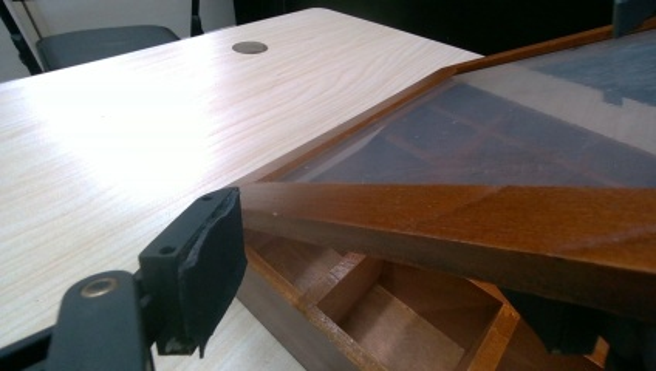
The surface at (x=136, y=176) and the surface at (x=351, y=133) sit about 17.0cm from each other.
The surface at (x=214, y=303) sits 7.5cm from the camera.
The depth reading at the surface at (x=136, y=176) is 25.9cm.
